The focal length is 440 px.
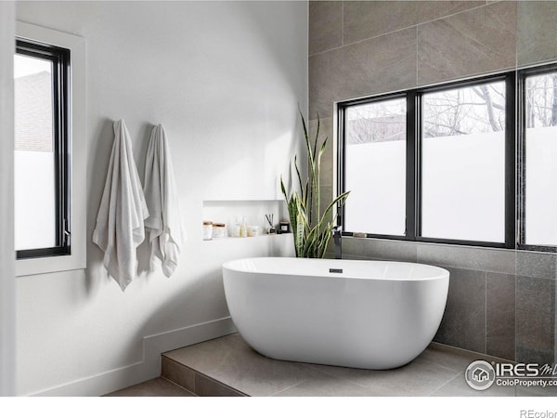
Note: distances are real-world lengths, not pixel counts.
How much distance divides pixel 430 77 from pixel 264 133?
1.38 meters

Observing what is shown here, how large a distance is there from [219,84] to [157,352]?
2.00m

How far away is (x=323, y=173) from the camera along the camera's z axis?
3993mm

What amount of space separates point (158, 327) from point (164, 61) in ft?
5.98

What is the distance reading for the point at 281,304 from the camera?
2728 millimetres

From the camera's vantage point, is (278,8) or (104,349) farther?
(278,8)

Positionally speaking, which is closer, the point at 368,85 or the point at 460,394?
the point at 460,394

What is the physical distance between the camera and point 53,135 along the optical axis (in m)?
2.57

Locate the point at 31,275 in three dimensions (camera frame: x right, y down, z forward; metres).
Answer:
(-1.35, 0.36, 2.40)

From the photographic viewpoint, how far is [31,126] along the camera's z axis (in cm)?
247

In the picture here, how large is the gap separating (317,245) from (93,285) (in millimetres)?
1855

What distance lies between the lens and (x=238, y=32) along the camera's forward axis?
3.50 m

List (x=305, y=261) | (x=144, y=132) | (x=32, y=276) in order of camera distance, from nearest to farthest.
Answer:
(x=32, y=276) < (x=144, y=132) < (x=305, y=261)

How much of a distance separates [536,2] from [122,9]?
2423mm

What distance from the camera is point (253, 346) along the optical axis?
295 centimetres

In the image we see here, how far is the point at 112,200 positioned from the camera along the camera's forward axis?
2.61m

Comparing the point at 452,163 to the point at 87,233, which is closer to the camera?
the point at 87,233

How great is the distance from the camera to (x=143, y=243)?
291cm

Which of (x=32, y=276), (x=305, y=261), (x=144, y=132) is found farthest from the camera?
(x=305, y=261)

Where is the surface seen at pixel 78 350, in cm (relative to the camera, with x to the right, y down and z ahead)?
(-119, 84, 262)

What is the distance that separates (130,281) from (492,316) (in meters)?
2.39

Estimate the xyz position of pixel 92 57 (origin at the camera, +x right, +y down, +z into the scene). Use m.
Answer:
(-1.12, -0.91, 2.65)

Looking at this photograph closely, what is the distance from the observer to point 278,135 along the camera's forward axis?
3.85m
